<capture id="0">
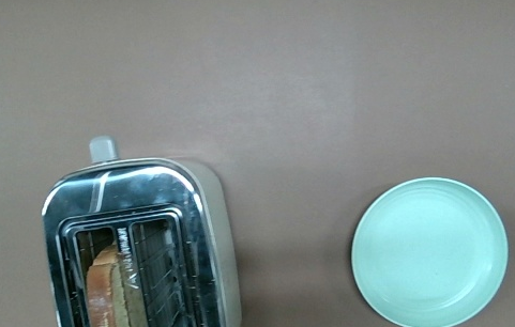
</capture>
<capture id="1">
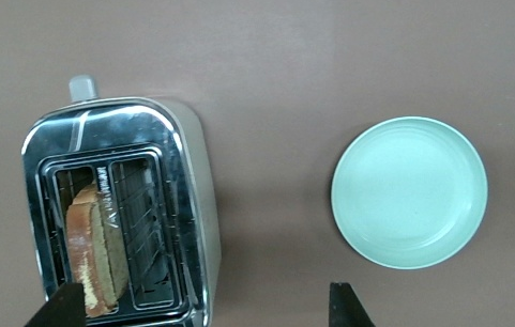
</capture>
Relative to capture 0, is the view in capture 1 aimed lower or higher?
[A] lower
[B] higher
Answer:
[A]
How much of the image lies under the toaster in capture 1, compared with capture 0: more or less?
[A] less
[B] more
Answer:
[B]
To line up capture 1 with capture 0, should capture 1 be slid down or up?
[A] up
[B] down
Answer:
[B]
